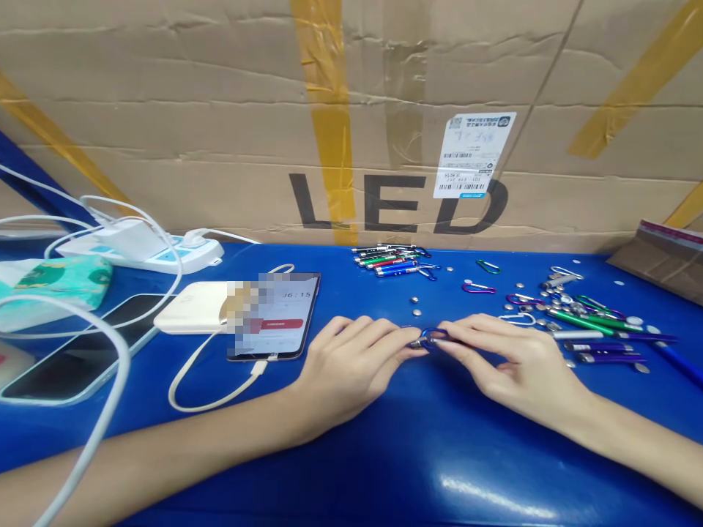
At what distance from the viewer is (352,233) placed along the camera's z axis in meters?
0.421

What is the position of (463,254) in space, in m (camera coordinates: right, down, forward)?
(0.205, -0.023, 0.402)

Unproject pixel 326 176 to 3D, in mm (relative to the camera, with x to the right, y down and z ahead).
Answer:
(-36, -170, 345)

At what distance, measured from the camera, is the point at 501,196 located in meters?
0.324

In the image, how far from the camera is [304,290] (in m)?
0.322

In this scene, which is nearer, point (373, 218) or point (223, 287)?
point (223, 287)

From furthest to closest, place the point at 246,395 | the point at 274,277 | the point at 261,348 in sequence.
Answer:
the point at 274,277 → the point at 261,348 → the point at 246,395

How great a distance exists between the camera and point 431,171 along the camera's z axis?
31.1 cm

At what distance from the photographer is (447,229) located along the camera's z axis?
383 millimetres

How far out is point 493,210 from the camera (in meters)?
0.344

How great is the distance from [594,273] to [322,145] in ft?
1.601

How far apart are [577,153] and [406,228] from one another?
24.9cm

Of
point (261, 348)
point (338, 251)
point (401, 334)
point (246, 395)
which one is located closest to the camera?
point (401, 334)

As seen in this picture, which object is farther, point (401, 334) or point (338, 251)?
point (338, 251)

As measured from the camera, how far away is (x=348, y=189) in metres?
0.355

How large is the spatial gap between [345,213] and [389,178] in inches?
4.03

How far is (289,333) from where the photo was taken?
26.2 cm

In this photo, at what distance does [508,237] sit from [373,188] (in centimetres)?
25.9

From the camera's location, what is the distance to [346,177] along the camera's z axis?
341 millimetres

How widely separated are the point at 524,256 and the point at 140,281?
2.129 feet

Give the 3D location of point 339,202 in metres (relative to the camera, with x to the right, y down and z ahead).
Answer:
(-0.018, -0.130, 0.376)

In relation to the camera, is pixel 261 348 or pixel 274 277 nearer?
pixel 261 348

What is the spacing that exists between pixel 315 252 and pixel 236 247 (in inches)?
6.29
